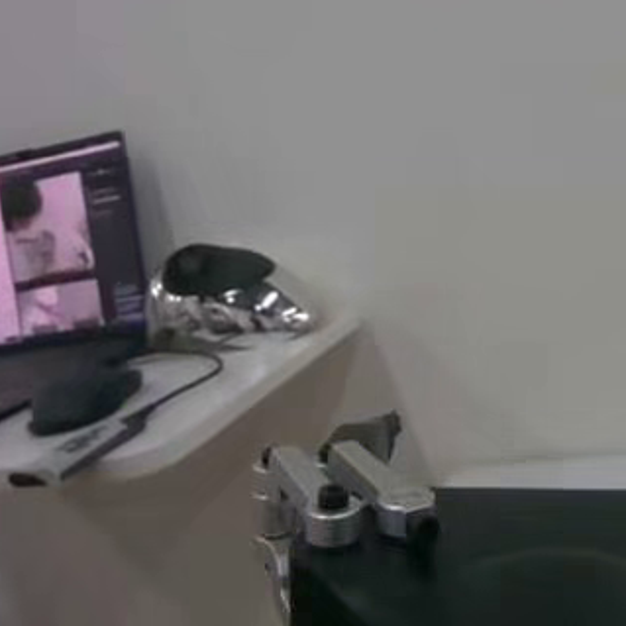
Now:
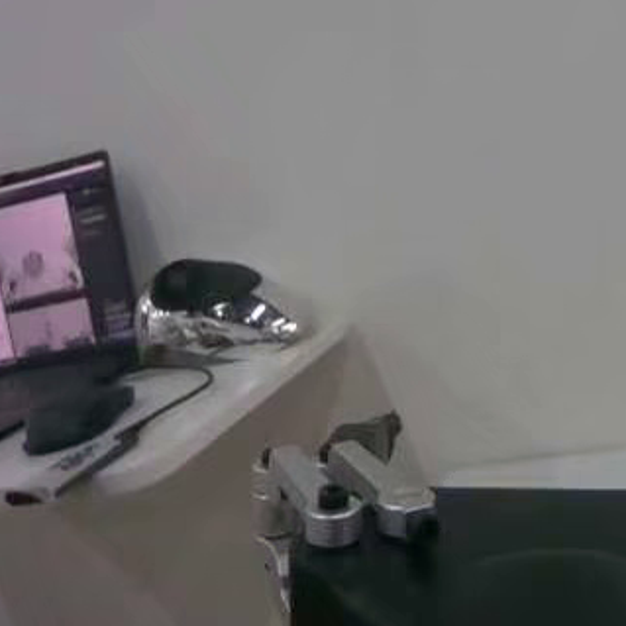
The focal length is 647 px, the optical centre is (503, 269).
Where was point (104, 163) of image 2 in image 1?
[120, 144]
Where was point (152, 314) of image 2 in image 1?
[162, 298]
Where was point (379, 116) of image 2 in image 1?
[400, 106]
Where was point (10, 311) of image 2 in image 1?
[20, 289]
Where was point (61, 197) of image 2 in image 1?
[76, 176]
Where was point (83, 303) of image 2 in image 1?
[93, 284]
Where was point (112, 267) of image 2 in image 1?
[124, 249]
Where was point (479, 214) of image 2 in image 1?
[498, 210]
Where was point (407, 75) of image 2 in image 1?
[430, 66]
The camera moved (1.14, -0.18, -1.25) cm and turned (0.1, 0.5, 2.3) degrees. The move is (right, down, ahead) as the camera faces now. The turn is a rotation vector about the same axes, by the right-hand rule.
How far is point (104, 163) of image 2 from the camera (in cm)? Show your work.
Match in image 1: (120, 144)
Lens distortion: small
Corrected for the turn = (120, 144) rotated by (-0.1, -0.5, -2.3) degrees = (108, 160)
Parallax in x = 108 − 104 = 4 px, too small to triangulate
Depth by eye ≈ 76.7 cm
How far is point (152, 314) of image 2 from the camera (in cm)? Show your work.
Match in image 1: (162, 298)
Lens distortion: small
Corrected for the turn = (162, 298) rotated by (-0.1, -0.5, -2.3) degrees = (156, 313)
Parallax in x = 156 − 152 = 4 px, too small to triangulate
Depth by eye ≈ 71.6 cm
